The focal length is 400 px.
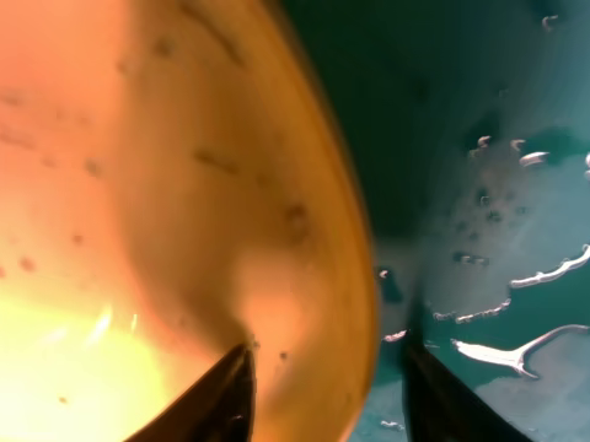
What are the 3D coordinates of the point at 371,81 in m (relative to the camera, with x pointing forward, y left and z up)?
(0.066, -0.013, 0.023)

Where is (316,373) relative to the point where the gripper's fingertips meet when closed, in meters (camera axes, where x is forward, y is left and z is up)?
(0.006, 0.002, -0.004)

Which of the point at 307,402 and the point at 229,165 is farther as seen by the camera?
the point at 307,402

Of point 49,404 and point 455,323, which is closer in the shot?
point 455,323

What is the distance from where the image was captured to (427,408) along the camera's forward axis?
73 mm

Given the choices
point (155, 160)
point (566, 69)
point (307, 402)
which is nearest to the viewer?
point (566, 69)

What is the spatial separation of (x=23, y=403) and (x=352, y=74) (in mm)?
129

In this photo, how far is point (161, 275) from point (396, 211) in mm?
54

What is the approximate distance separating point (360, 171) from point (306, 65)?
21 millimetres

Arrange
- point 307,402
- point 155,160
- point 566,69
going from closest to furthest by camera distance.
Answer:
1. point 566,69
2. point 155,160
3. point 307,402

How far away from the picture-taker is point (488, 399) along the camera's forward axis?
10.3cm

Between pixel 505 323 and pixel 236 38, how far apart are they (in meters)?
0.08

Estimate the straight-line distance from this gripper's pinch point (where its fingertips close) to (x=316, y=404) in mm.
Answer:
18

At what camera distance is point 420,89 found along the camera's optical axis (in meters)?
0.07

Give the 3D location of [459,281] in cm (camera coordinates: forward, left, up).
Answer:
(8.4, -3.6, -1.3)

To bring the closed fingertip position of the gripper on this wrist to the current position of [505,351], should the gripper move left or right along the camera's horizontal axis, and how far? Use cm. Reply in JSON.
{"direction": "right", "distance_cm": 4.3}

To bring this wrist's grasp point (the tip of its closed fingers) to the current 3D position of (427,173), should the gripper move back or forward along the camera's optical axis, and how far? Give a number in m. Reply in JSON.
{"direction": "back", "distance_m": 0.022}

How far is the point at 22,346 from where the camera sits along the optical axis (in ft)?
0.36

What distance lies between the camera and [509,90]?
6.3 cm

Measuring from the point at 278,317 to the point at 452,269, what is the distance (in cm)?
4.1

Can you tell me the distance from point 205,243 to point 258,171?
2.1 cm

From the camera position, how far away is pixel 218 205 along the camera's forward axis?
8.3 centimetres

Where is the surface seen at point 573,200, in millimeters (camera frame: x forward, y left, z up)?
(71, -53, 4)

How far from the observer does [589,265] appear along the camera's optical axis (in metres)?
0.08

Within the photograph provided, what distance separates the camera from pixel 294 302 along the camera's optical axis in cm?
9.2

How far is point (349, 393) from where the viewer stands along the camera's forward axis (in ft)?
0.34

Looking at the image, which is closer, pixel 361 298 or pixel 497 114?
pixel 497 114
